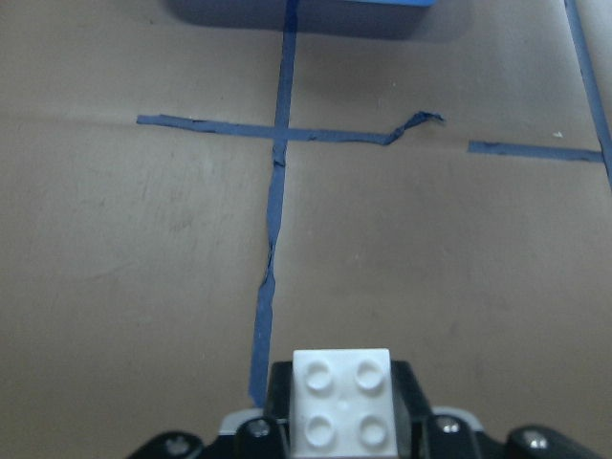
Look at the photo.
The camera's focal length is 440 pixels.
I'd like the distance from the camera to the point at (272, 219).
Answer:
The depth is 0.291 metres.
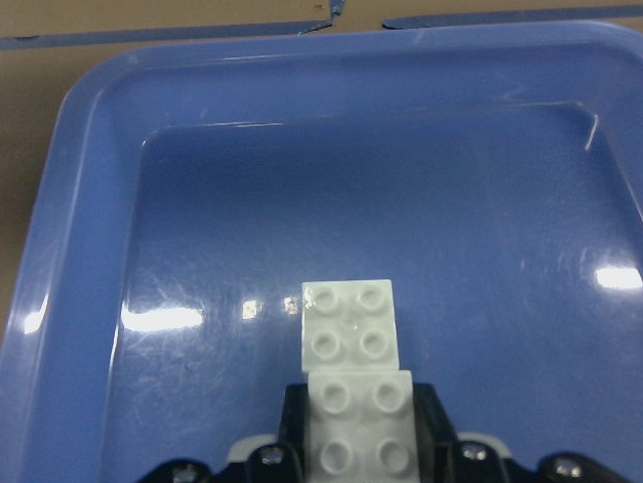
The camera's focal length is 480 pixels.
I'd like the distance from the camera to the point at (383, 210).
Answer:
The depth is 0.207 metres.
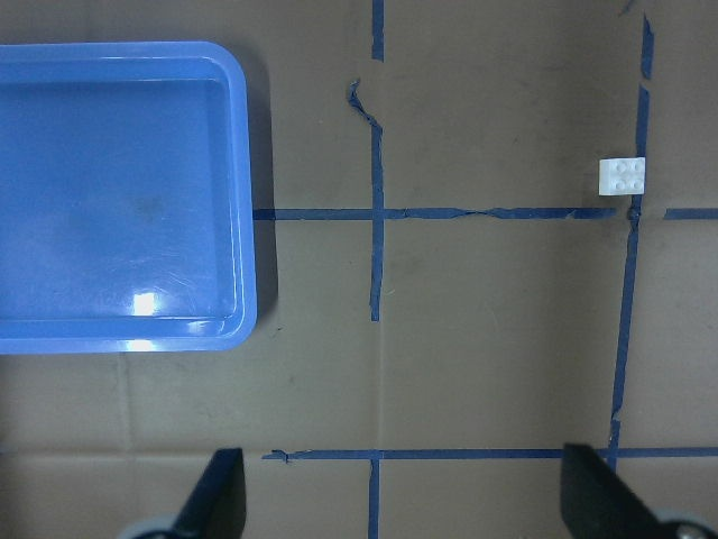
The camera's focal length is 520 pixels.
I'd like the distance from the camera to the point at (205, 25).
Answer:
The depth is 0.454 metres.
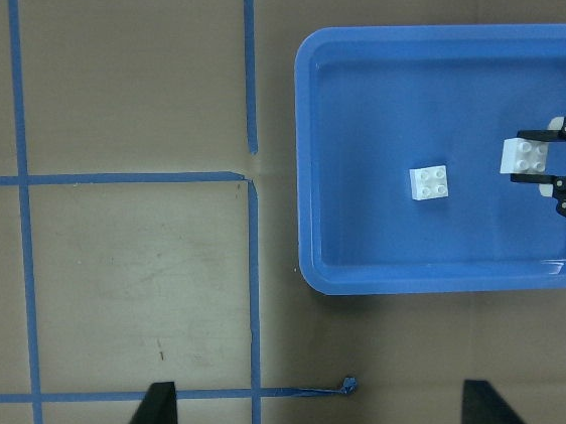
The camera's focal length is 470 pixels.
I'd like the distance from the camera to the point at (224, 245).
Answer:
The depth is 0.502 metres.
